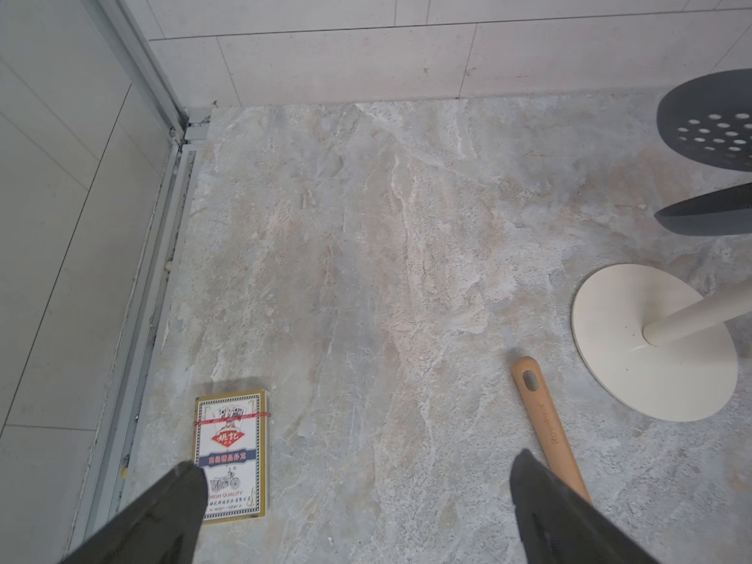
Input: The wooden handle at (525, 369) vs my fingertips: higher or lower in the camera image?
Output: The wooden handle at (525, 369) is higher in the camera image.
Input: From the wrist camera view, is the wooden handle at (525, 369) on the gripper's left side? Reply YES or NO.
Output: NO
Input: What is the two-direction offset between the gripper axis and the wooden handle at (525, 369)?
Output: Move 14.0 cm right and 9.8 cm down.
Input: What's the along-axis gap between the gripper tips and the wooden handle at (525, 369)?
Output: 15.6 cm from the fingertips.
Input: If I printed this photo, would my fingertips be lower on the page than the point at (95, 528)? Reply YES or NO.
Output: NO.
